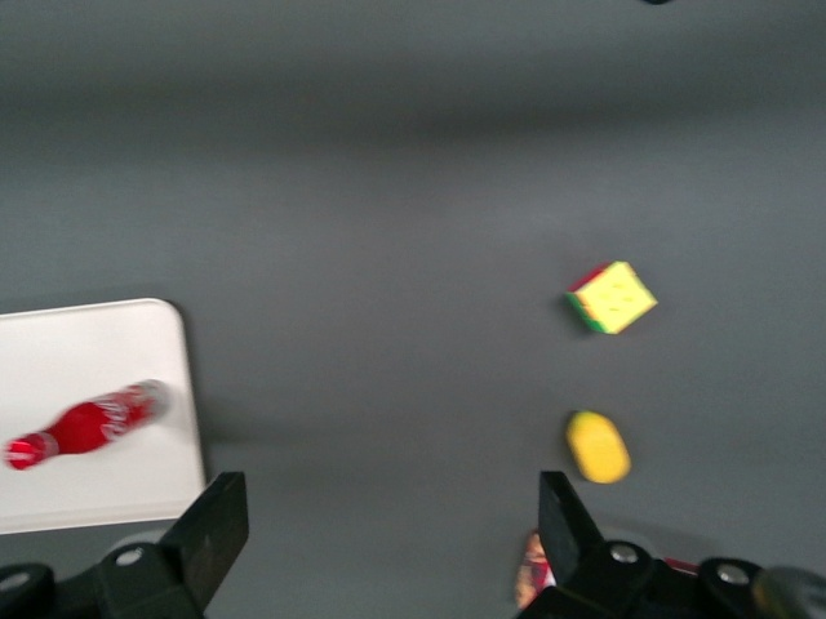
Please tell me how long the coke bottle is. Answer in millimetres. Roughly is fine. 180
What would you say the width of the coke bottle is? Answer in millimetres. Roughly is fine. 47
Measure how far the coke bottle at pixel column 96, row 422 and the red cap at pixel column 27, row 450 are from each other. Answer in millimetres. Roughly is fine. 63
